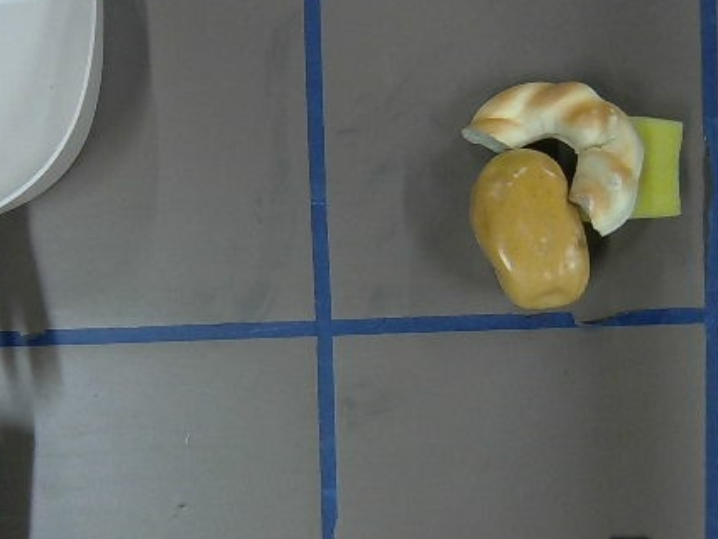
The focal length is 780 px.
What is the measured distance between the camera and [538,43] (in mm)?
481

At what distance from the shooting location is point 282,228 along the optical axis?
1.575 ft

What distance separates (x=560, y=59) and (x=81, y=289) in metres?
0.324

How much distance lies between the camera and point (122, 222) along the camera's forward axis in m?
0.476

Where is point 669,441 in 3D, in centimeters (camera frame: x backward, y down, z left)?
(-49.5, 10.6, -19.1)

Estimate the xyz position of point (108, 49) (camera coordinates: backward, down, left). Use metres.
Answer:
(-0.471, -0.134, 0.153)

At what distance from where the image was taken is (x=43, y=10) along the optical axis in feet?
1.514

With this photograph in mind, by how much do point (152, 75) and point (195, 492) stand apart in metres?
0.260

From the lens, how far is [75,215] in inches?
18.71

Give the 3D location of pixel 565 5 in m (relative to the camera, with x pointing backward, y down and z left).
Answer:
(-0.481, -0.158, -0.123)

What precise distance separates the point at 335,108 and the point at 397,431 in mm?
202

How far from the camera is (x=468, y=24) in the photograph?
47.9 centimetres

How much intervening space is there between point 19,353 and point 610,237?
0.372 m

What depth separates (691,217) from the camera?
489 millimetres

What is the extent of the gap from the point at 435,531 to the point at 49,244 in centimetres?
29.9

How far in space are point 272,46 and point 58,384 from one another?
24.8cm

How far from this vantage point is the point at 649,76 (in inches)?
19.09

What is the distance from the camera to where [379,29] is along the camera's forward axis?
18.80 inches
